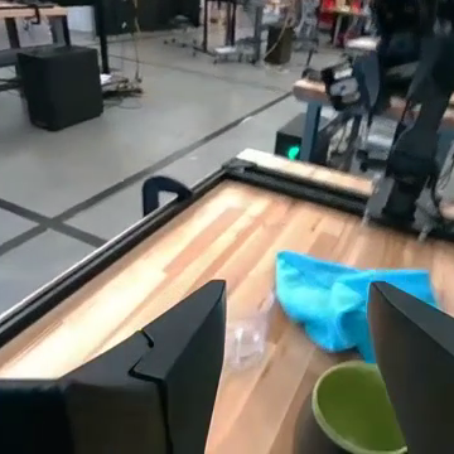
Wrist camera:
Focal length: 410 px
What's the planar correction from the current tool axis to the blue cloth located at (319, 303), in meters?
The move is 0.057 metres to the right and 0.218 metres down.

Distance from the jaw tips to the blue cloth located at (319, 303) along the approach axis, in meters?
That'd be 0.375 metres.

